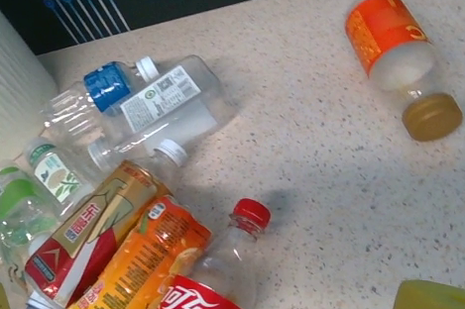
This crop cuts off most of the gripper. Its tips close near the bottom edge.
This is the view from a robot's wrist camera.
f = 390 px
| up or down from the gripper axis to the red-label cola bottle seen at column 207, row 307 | down |
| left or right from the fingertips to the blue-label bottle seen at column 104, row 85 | left |
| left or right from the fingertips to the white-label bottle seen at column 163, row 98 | left |
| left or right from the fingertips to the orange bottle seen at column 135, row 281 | left |
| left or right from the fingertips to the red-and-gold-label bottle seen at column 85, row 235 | left |
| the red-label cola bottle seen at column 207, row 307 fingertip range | 18.1 centimeters |
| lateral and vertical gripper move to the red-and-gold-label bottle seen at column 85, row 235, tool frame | 9.6 centimeters to the left; 13.6 centimeters down |
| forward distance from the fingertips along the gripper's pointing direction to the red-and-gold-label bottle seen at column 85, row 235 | 20.2 centimeters |
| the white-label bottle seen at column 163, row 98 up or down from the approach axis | down |
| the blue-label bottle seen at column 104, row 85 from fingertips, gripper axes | 11.3 centimeters to the left; 6.0 centimeters down; 39.9 centimeters forward |
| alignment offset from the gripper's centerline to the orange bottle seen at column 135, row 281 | 4.7 centimeters to the left; 14.6 centimeters down |
